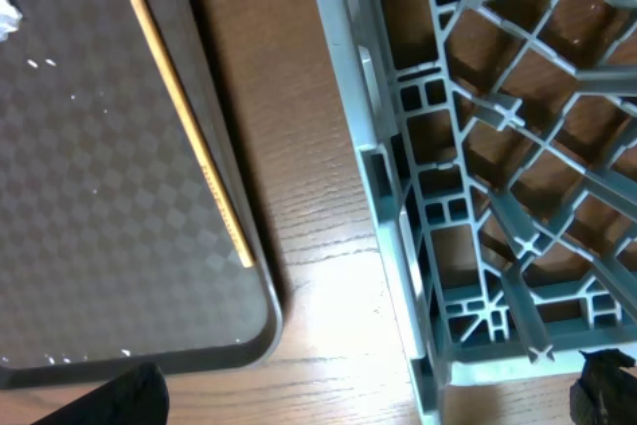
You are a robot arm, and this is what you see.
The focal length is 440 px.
<question>In the camera image, which side of the hand is the black tray seen at (93, 277) on: right or left?
A: right B: left</question>
<answer>B</answer>
<question>Hey, can you tell whether the gripper is left or right of the wooden stick seen at (188, 119) in this picture?
A: right B: left</question>
<answer>A</answer>
<question>From the wooden stick seen at (188, 119), is the black tray seen at (93, 277) down or up in the frame?
A: down B: up</question>
<answer>A</answer>
